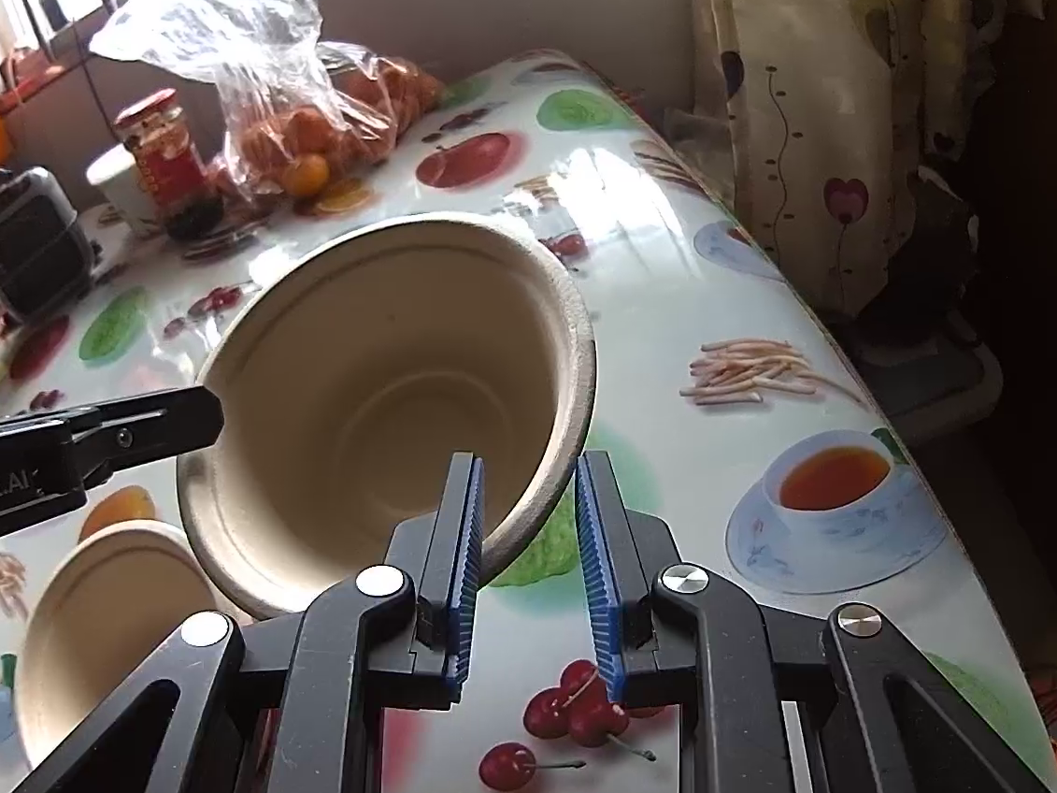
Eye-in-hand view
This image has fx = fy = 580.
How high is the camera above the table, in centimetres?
about 20.3 cm
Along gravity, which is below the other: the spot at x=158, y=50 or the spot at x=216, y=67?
the spot at x=216, y=67
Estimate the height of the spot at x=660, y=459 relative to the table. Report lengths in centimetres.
about 0.0 cm
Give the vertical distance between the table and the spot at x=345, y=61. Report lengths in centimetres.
about 8.0 cm
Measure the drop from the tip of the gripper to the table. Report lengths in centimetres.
about 8.9 cm
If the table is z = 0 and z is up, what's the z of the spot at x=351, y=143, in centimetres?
about 2.6 cm
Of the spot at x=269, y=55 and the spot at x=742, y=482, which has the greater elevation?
the spot at x=269, y=55
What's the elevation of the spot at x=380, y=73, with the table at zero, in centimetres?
about 5.8 cm
